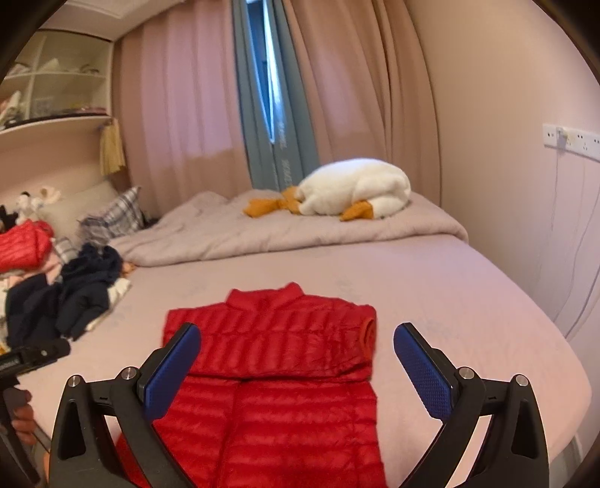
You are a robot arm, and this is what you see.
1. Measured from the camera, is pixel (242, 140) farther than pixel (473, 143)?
yep
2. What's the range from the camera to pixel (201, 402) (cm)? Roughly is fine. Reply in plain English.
By my estimate, pixel (201, 402) is 28cm from the camera.
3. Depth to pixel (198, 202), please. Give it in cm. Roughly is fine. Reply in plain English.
By my estimate, pixel (198, 202) is 135cm from the camera.
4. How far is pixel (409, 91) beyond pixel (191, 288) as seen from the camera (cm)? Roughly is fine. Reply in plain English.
The depth of pixel (409, 91) exceeds that of pixel (191, 288) by 39cm.
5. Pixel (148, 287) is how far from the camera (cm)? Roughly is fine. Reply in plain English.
The camera is separated from pixel (148, 287) by 71cm.
